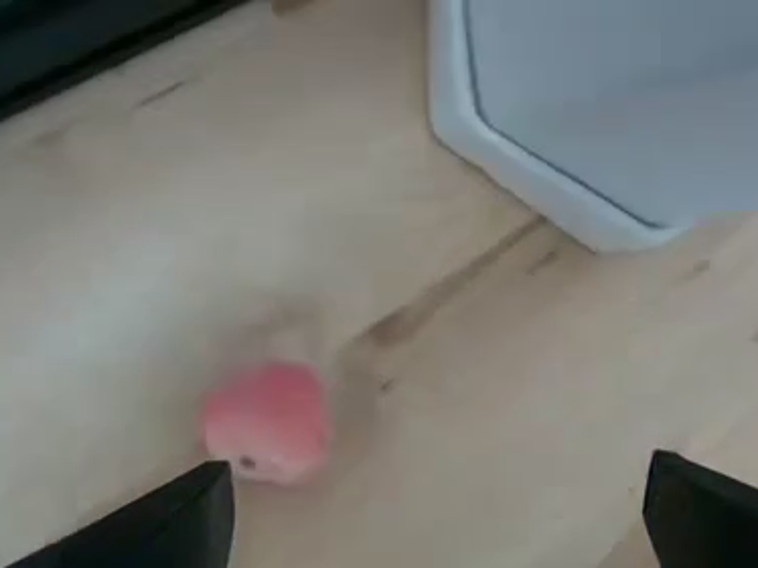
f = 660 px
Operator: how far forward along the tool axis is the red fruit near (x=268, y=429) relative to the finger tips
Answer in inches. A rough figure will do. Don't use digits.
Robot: two inches
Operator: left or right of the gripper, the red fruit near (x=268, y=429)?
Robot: left
